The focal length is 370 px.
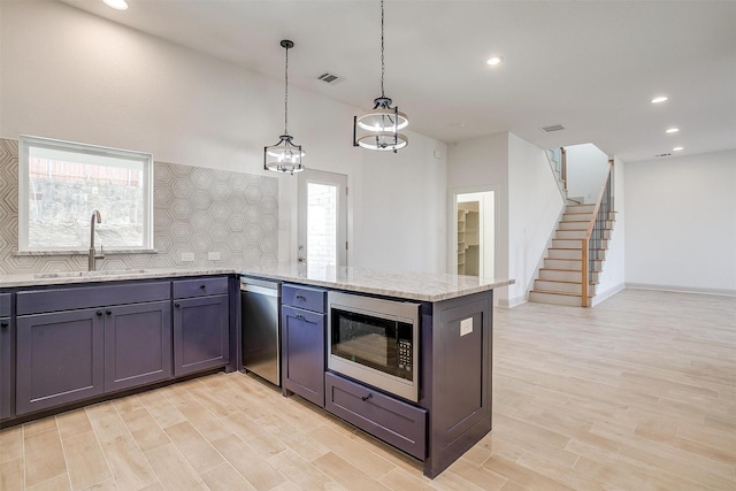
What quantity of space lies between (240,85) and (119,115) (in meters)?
1.25

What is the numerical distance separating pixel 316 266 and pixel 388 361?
5.16 feet

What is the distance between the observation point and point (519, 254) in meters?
6.49

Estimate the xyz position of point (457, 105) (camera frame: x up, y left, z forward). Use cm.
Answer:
(190, -121, 501)

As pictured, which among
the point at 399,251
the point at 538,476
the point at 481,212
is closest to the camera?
the point at 538,476

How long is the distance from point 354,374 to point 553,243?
696 centimetres

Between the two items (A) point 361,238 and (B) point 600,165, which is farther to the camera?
(B) point 600,165

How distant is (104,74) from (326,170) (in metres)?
2.37

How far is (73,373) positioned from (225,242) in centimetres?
168

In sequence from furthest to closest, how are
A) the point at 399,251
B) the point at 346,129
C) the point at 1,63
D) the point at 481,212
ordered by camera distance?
1. the point at 481,212
2. the point at 399,251
3. the point at 346,129
4. the point at 1,63

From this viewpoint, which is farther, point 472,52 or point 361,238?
point 361,238

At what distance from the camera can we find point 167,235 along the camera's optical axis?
134 inches

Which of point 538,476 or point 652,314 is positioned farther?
point 652,314

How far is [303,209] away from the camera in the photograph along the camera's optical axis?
14.6 ft

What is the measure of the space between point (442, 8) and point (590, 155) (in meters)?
8.15

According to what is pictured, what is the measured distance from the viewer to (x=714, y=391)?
2830 millimetres

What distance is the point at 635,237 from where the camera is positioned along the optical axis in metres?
8.62

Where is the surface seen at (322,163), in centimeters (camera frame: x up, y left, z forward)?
(103, 57, 466)

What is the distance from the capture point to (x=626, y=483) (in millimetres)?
1775

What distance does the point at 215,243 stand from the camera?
371 centimetres

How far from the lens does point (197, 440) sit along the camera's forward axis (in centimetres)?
215

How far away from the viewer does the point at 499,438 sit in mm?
2193

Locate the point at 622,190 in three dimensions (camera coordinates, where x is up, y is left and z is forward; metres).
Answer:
(1.29, -5.95, 8.62)
